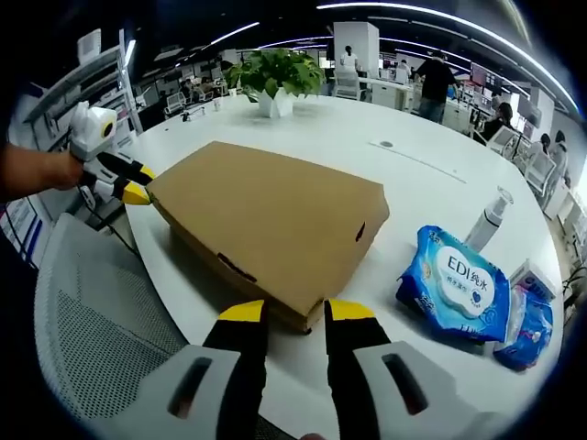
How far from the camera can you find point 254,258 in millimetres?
135

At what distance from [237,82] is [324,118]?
37.2 cm

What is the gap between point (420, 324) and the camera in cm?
15.8

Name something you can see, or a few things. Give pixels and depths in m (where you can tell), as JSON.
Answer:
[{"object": "grey mesh chair", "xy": [101, 353]}, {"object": "closed brown cardboard shoe box", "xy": [275, 229], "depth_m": 0.155}, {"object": "green potted plant", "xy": [275, 78], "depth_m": 0.551}, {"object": "blue wipes pack", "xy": [463, 287]}, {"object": "clear pump bottle", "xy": [487, 218]}]

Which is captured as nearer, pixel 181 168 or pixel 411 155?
pixel 181 168

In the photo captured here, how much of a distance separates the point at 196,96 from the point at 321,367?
6.331 meters

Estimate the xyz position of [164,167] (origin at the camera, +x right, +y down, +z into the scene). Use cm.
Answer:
(-40.7, -15.6, 49.4)

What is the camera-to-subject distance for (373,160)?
1.346 ft

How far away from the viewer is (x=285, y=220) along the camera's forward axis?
162 mm

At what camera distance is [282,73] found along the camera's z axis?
548mm

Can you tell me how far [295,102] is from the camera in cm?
92.8

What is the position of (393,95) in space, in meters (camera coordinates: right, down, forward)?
(1.548, -1.883, 2.278)

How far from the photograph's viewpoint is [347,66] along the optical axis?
3794mm

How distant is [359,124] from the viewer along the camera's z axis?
2.001 feet

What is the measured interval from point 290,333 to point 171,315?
0.151 meters

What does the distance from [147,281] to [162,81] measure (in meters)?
6.949

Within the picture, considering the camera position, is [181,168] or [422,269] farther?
[181,168]
